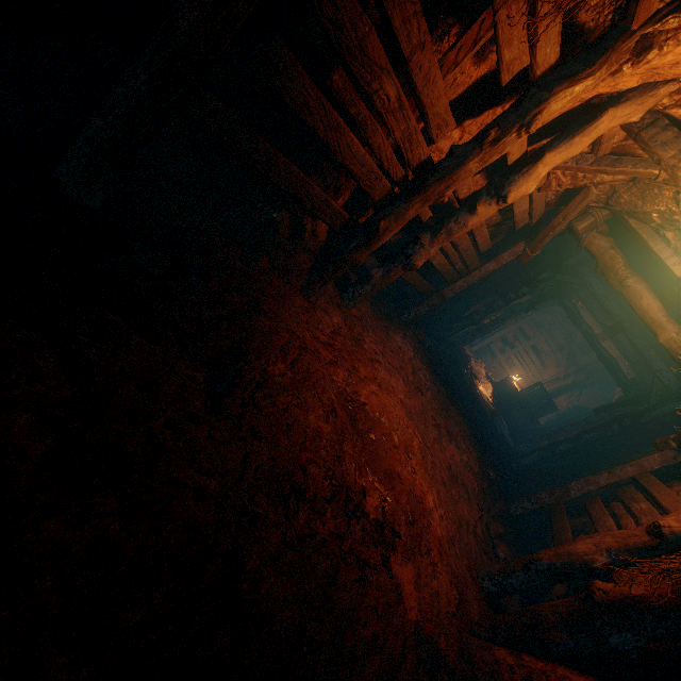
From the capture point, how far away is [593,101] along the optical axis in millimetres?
3965

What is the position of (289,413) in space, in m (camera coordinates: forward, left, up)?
(2.77, 0.41, -0.59)

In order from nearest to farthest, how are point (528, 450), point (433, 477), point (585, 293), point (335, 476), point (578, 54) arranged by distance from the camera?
point (335, 476), point (578, 54), point (433, 477), point (585, 293), point (528, 450)

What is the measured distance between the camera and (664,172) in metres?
4.20

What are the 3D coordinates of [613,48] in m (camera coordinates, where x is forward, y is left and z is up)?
(2.98, -2.39, 2.55)

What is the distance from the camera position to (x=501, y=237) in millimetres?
7312

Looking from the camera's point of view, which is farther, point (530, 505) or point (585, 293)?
point (585, 293)

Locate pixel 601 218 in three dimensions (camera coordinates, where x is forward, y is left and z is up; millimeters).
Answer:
(5914, -4537, 2116)

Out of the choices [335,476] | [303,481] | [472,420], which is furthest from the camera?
[472,420]

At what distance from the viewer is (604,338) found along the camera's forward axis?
34.6 ft

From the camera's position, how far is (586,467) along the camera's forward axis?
7398mm

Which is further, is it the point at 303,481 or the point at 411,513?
the point at 411,513

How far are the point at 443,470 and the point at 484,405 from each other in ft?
22.0

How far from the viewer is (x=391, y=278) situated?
5.04 m

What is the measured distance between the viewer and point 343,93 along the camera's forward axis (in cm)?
254

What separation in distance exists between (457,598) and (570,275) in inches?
398

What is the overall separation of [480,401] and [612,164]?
7.67 metres

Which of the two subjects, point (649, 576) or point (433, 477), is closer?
point (649, 576)

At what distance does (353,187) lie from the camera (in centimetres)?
375

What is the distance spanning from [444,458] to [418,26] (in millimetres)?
5294

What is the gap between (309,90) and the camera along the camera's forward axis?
95.2 inches

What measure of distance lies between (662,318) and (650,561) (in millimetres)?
4636

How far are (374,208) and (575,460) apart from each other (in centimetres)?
824
